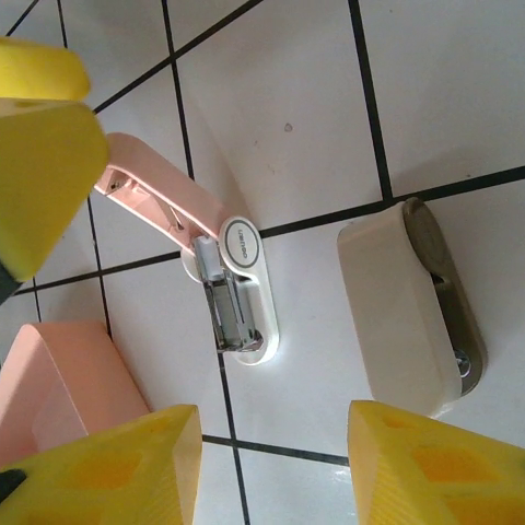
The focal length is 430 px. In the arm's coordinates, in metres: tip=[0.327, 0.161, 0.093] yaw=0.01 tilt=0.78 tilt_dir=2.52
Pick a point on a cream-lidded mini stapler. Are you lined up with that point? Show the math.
Cream-lidded mini stapler: at (420, 339)
Going straight down, the gripper lands at: (363, 378)
Offset right in the image ≈ 0.016 m
Offset up in the image ≈ 0.013 m
Image right, in the arm's axes = (cos(yaw), sin(yaw)) = (cos(0.01), sin(0.01)) = (1.000, 0.010)
Image up, in the arm's axes = (-sin(yaw), cos(yaw)) = (-0.010, 1.000)
Move = offset right * image right + offset up * image up = 0.016 * (1.000, 0.010) + 0.013 * (-0.010, 1.000) = (0.016, 0.013) m
New position = tip + move = (0.327, 0.161) + (0.016, 0.013) = (0.343, 0.174) m
Length of the move = sqrt(0.016^2 + 0.013^2) = 0.021 m
Lined up (within 0.02 m)? 0.021 >= 0.02, so no
